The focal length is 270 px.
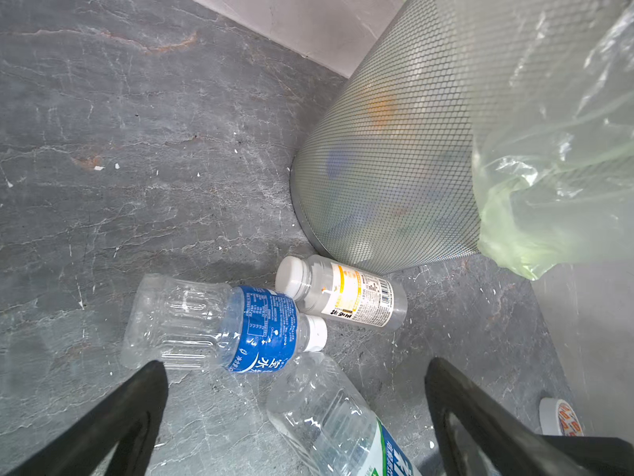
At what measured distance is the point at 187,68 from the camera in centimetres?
30.7

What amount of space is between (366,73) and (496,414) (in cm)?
24.5

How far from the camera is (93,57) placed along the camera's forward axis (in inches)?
9.76

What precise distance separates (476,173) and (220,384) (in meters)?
0.250

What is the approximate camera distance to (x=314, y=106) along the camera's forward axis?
1.383 ft

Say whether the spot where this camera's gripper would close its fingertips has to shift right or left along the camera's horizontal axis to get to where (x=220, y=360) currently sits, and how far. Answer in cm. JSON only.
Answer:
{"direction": "left", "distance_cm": 6.4}

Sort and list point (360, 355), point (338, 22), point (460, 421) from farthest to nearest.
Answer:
1. point (338, 22)
2. point (360, 355)
3. point (460, 421)

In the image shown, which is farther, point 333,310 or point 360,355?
point 360,355

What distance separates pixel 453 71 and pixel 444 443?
0.176 metres

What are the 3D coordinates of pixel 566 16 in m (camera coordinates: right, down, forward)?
(0.105, -0.087, 0.116)

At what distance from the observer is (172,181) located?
259 mm

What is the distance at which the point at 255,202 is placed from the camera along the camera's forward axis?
0.307 m

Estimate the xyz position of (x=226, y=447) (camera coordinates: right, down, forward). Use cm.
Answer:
(-7.6, 16.1, 22.4)

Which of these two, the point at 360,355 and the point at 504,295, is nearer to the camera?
the point at 360,355

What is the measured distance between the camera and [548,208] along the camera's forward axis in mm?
167

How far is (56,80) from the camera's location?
22.4 cm

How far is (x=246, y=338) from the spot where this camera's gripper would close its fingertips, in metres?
0.113

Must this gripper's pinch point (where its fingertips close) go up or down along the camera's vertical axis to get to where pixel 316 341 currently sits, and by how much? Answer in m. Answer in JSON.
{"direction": "down", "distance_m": 0.041}

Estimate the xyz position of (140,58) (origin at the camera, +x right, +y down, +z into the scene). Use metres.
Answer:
(-0.198, -0.188, 0.277)

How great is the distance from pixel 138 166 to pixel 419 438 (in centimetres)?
42.4

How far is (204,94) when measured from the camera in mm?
310

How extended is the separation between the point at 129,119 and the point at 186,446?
0.280 meters

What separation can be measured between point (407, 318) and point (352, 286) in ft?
0.532

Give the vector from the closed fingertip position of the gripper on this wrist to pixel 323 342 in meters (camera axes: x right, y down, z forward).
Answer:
(0.013, 0.044, 0.158)

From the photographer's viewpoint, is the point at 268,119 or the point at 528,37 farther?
the point at 268,119

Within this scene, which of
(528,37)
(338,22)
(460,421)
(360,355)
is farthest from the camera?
(338,22)

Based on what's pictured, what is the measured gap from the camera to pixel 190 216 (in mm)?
259
